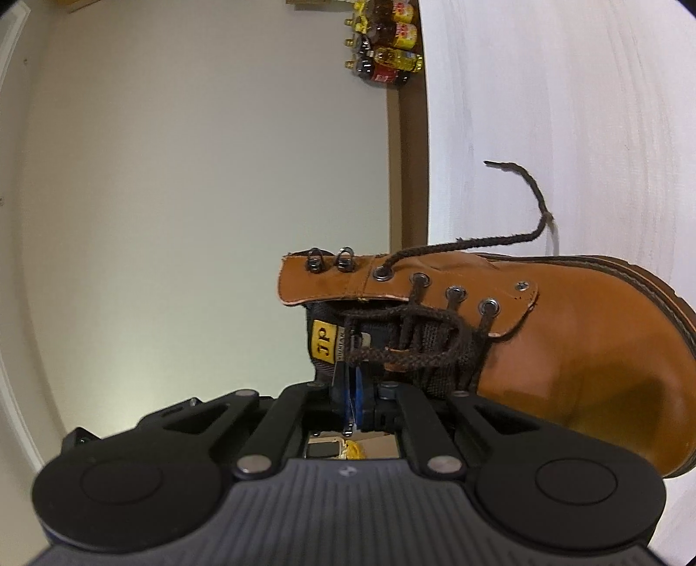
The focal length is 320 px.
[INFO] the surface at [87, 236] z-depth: 132 cm
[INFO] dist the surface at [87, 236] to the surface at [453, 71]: 188 cm
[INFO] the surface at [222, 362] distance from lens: 171 cm
